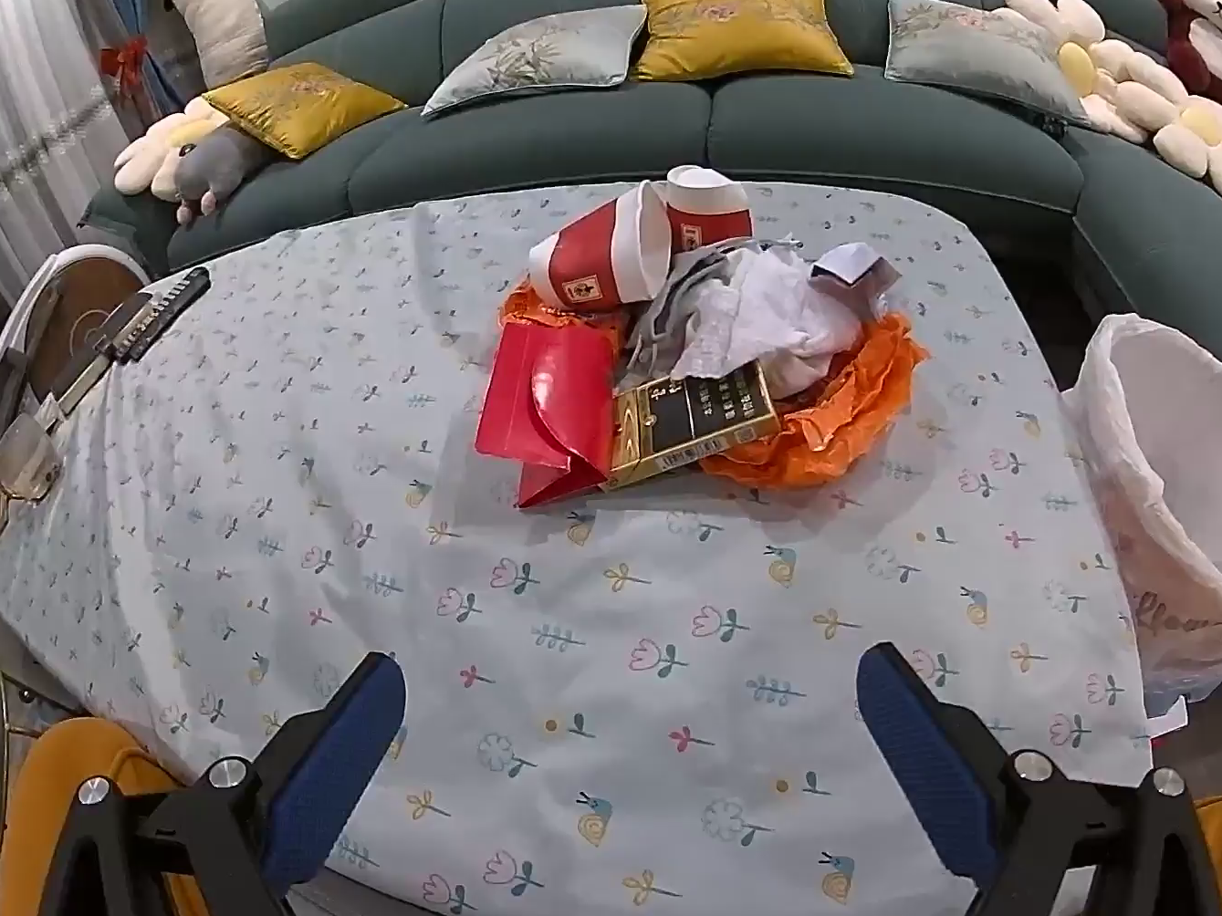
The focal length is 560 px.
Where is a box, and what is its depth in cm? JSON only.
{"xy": [698, 425], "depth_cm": 26.5}
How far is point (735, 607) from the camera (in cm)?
23.8
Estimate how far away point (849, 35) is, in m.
0.909
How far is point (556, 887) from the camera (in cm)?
17.5
